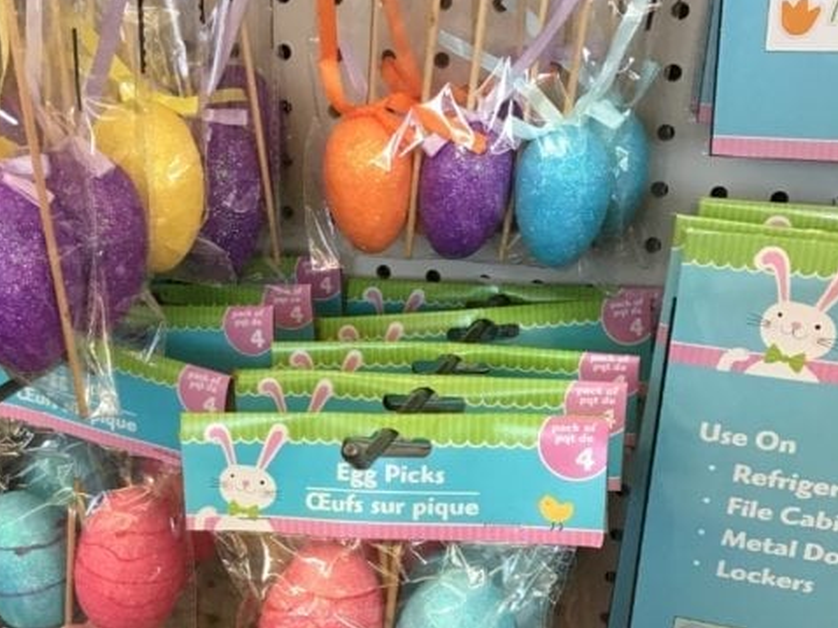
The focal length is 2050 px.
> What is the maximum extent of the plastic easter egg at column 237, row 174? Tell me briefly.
Around 2.7 inches, longest side.
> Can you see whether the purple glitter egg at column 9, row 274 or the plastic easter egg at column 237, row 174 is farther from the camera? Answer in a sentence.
It's the plastic easter egg.
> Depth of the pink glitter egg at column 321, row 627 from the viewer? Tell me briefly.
Approximately 24.6 inches.
